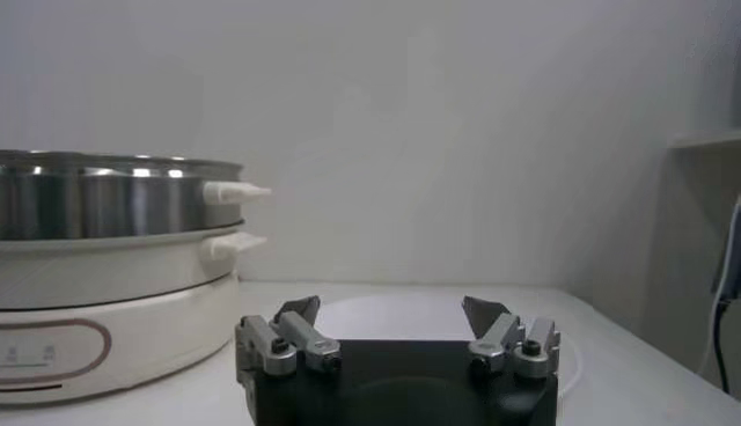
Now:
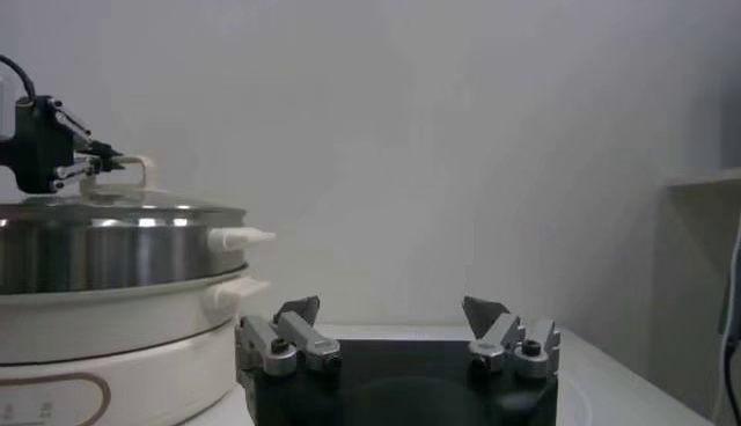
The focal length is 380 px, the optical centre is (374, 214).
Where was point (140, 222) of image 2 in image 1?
[135, 172]
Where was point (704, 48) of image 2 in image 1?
[721, 0]
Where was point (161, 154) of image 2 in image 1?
[156, 113]
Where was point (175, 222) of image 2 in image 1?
[170, 174]
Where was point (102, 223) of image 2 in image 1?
[96, 172]
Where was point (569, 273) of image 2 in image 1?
[567, 236]
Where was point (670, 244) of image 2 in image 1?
[671, 208]
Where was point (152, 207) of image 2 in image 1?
[146, 157]
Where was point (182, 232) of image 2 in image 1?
[177, 183]
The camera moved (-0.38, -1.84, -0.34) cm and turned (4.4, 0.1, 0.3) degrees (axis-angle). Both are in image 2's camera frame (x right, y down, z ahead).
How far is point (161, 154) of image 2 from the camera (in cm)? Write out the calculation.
Match in image 1: (156, 113)
Lens distortion: small
Without the rotation = (156, 113) rotated by (-4.4, -0.1, -0.3) degrees = (158, 145)
Disparity in y = 145 − 154 = -9 px, too small to triangulate
Depth by eye ≈ 77.2 cm
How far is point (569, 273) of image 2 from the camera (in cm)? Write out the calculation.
Match in image 1: (567, 236)
Lens distortion: small
Without the rotation = (567, 236) rotated by (-4.4, -0.1, -0.3) degrees = (568, 264)
Disparity in y = 264 − 273 = -9 px, too small to triangulate
Depth by eye ≈ 74.2 cm
